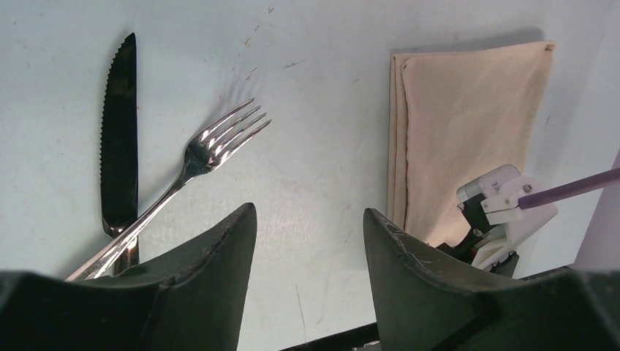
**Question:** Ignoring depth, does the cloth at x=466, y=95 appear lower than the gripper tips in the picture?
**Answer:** No.

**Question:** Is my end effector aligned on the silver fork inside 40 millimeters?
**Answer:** No

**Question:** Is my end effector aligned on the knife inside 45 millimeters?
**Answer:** No

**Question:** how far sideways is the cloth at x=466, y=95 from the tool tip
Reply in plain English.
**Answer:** 167 millimeters right, approximately.

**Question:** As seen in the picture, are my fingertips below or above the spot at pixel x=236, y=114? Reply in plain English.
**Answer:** In the picture, the fingertips are below the spot at pixel x=236, y=114.

